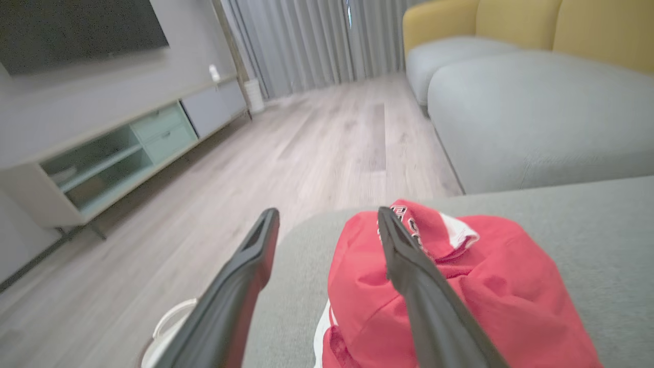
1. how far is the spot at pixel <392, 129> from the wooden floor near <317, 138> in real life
~0.54m
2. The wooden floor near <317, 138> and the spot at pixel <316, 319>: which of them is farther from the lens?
The farther one is the wooden floor near <317, 138>.
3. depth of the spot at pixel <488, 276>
Approximately 0.19m.
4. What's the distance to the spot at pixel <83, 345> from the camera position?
0.78m from the camera.
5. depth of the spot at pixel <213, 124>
Around 2.15m.
